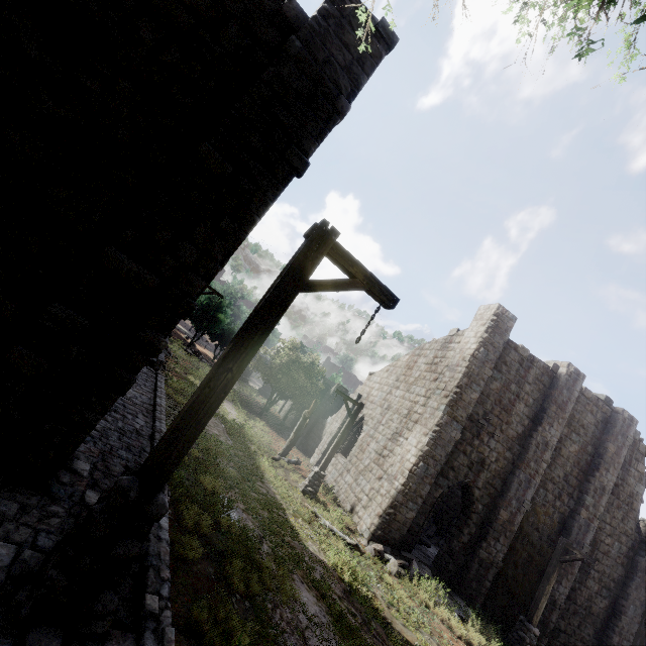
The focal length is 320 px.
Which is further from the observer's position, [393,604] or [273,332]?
[273,332]

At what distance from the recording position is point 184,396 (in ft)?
60.0

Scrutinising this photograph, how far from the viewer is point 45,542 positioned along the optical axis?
11.9 ft

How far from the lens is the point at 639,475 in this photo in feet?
57.8

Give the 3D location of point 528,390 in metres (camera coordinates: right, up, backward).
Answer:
(10.28, -3.36, -16.17)

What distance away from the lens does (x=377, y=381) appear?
904 inches

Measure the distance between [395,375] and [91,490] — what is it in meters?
18.3

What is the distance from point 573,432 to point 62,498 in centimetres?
2082

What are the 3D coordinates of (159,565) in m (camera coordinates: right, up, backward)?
(-2.10, -3.12, -4.16)

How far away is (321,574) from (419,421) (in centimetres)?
887

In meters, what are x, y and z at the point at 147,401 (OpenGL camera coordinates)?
(-5.34, -2.38, -9.84)

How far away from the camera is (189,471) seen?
9422 mm

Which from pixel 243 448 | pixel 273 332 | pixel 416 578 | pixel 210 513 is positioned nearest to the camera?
pixel 210 513

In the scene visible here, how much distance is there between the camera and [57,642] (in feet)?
9.14

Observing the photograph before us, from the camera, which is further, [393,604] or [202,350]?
[202,350]

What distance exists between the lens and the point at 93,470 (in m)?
5.26

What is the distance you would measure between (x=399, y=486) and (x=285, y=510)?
221 inches

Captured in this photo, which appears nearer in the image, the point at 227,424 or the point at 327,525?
the point at 327,525

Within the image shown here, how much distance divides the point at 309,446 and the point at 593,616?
723 inches

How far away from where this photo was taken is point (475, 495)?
1512 cm

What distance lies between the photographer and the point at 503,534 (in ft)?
48.8

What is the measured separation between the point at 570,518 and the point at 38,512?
21452mm

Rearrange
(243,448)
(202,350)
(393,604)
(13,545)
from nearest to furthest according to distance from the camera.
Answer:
1. (13,545)
2. (393,604)
3. (243,448)
4. (202,350)
